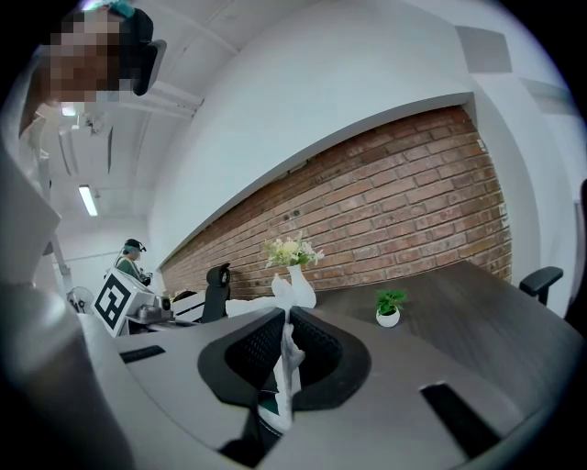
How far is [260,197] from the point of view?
0.86m

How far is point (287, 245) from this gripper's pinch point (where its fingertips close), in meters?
0.45

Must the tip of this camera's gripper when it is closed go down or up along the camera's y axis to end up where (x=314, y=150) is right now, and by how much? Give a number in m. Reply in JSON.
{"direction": "up", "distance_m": 0.460}

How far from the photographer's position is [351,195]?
0.59 meters

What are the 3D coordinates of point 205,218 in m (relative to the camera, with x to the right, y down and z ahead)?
(-0.669, -0.168, 0.995)

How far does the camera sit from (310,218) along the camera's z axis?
2.334ft

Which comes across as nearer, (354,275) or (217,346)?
(217,346)

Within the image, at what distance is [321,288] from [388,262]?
14.28 inches

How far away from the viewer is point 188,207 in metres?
1.16

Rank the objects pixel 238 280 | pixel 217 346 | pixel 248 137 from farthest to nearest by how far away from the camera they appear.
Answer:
pixel 238 280 → pixel 248 137 → pixel 217 346

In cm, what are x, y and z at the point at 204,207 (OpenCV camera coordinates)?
(-67.9, -25.6, 98.8)

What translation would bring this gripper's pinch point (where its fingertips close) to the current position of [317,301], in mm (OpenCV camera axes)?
(132, 235, 499)

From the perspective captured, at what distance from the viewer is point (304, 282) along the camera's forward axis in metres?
0.57

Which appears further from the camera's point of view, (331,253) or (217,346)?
(331,253)

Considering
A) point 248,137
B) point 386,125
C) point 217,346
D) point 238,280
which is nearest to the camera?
point 217,346

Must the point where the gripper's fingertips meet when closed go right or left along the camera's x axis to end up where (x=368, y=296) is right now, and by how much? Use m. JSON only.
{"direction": "right", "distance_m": 0.314}

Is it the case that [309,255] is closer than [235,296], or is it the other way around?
[309,255]

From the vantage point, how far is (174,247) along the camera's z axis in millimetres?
1498

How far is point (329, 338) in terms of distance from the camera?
0.216ft

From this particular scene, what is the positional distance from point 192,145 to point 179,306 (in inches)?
59.67

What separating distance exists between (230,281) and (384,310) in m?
1.15

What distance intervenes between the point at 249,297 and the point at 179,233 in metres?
1.14

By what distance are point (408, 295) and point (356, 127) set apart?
0.68 meters

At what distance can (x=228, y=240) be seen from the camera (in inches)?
42.18

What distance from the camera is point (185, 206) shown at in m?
1.19

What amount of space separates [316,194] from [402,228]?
42.7 cm

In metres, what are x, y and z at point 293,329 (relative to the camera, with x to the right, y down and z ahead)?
(0.002, 0.071, 0.099)
